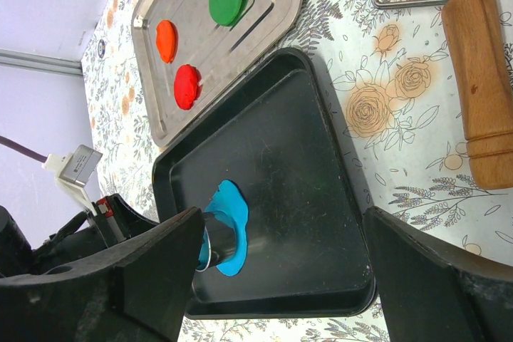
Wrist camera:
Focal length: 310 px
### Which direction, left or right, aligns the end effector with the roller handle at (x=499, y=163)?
right

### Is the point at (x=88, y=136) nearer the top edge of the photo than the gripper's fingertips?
yes

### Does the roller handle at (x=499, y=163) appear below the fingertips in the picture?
no

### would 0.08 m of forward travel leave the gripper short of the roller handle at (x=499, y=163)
no

